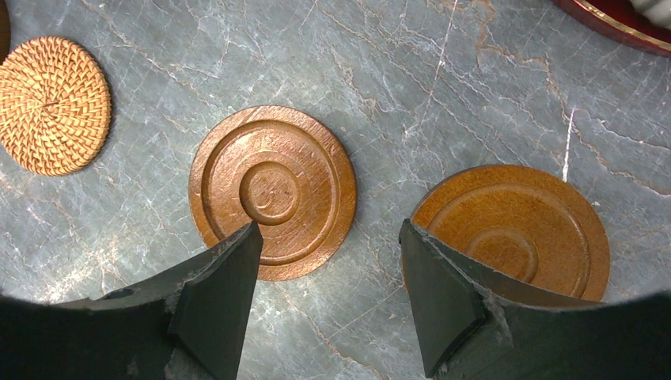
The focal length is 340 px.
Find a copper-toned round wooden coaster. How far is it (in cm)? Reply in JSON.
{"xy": [271, 178], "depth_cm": 21.7}
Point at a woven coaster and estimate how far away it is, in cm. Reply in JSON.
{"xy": [54, 91], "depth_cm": 23.8}
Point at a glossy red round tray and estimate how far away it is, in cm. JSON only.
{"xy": [637, 37], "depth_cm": 16.5}
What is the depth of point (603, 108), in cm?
18.5
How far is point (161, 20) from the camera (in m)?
0.227
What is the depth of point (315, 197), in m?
0.210
